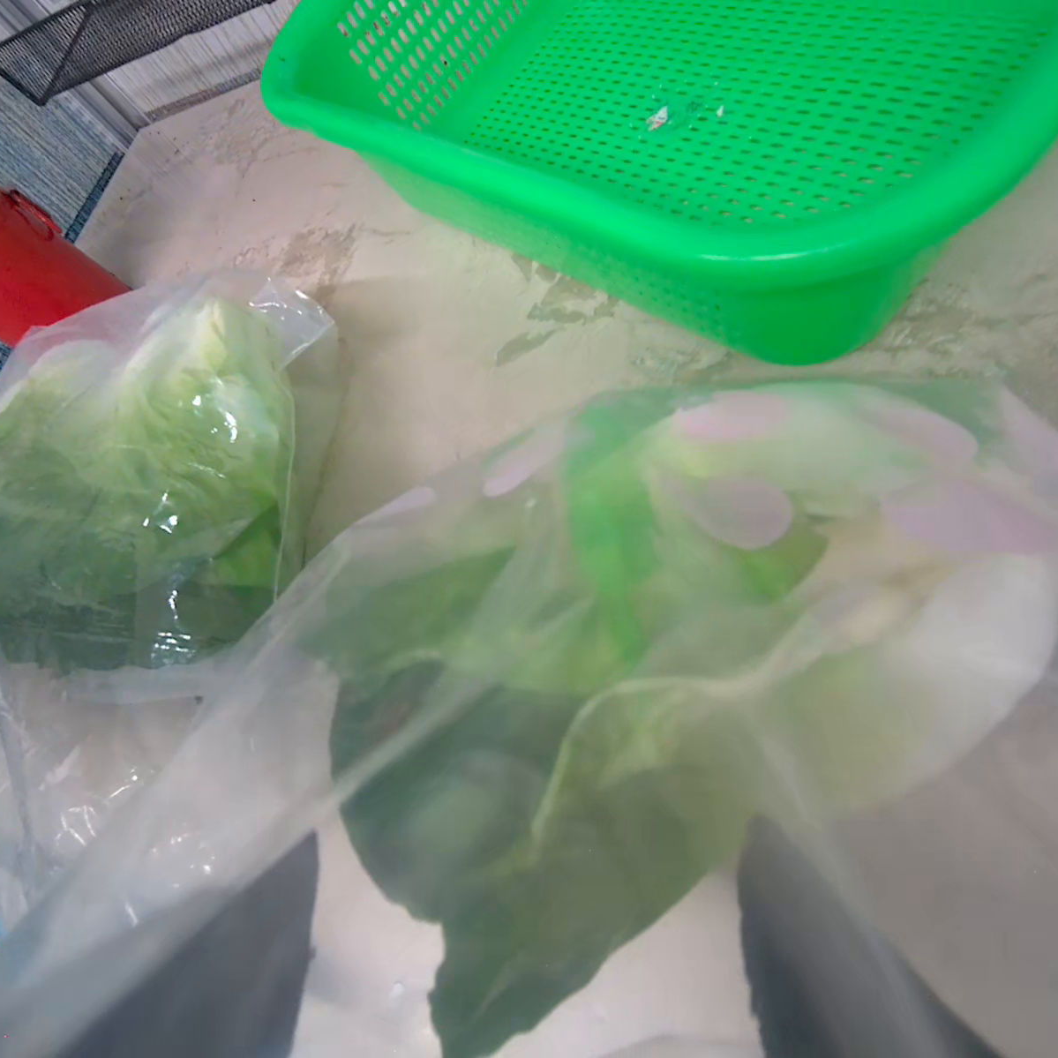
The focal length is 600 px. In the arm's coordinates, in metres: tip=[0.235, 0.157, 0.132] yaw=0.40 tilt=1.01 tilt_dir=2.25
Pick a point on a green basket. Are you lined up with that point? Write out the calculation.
Green basket: pixel (742, 160)
Going straight down, the gripper lands at: (681, 866)
Gap right in the picture ≈ 0.065 m
Gap up in the picture ≈ 0.285 m
Picture right, in the arm's axes = (cos(yaw), sin(yaw)) = (cos(0.40), sin(0.40)) = (0.921, 0.389)
Picture up, in the arm's axes = (-sin(yaw), cos(yaw)) = (-0.389, 0.921)
Move = gap right × picture right + gap up × picture up = 0.065 × (0.921, 0.389) + 0.285 × (-0.389, 0.921) = (-0.051, 0.288) m
Target = tip + move = (0.235, 0.157) + (-0.051, 0.288) = (0.184, 0.445) m
Distance to move = √((-0.051)² + 0.288²) = 0.292 m
Lined up (within 0.02 m)? 0.292 ≥ 0.02, so no
